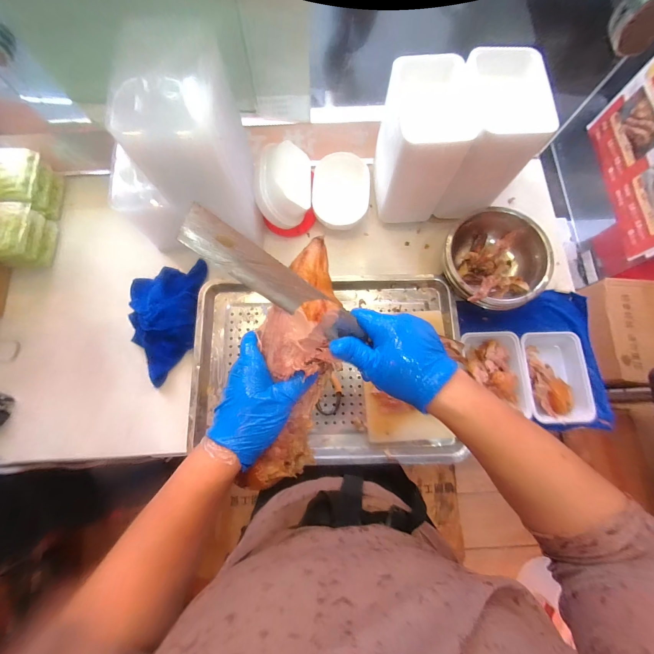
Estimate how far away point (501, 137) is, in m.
0.494
